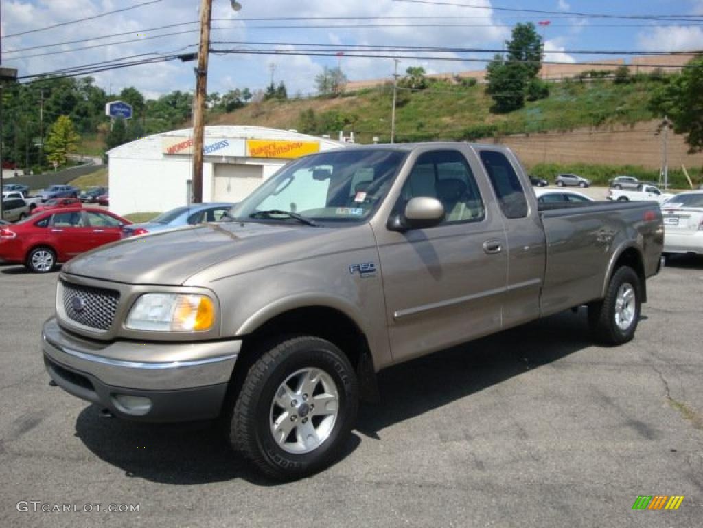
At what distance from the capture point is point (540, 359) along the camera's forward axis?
21.6 feet

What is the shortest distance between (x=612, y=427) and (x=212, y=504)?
284cm

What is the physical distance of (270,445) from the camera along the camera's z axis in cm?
373

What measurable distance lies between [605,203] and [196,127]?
1493cm

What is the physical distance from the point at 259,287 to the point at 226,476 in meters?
1.20

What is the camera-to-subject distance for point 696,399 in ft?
17.7

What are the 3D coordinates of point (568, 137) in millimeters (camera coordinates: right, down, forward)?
(24873, -14421, 76750)

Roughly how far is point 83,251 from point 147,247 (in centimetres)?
1240

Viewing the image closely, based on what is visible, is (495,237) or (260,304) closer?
(260,304)

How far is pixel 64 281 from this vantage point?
4168 mm

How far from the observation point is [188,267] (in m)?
3.63

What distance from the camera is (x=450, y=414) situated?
16.5 ft

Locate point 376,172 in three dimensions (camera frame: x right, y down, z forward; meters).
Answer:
(0.18, -0.65, 4.77)

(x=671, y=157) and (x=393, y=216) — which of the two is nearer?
(x=393, y=216)

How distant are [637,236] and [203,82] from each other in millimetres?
15660

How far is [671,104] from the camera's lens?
148ft

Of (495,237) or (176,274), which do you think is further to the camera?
(495,237)

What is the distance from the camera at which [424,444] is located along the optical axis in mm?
4457

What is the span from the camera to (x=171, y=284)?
11.6ft

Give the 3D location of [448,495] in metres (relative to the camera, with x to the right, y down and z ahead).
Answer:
(0.54, 1.29, 3.74)

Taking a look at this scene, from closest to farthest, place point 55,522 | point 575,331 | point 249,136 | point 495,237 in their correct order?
1. point 55,522
2. point 495,237
3. point 575,331
4. point 249,136

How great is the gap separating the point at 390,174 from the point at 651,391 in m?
2.95

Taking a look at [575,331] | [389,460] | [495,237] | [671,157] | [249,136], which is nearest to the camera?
[389,460]
